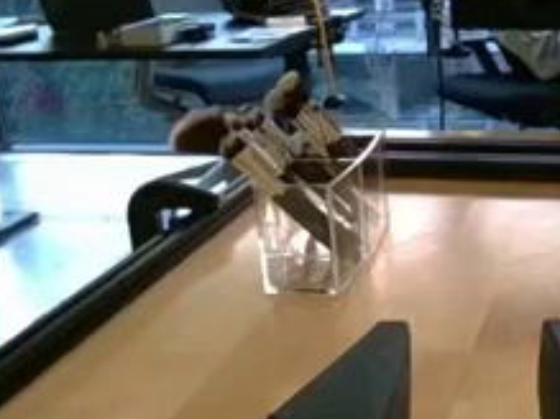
The z-distance from the camera to pixel (471, 75) is 2.8 m.
Seen from the camera, pixel (31, 123) lies at a depth of 4.2 m.
Pixel (101, 154) is at a depth of 4.2 m.
The range from the camera to pixel (226, 141) is 0.5 m.
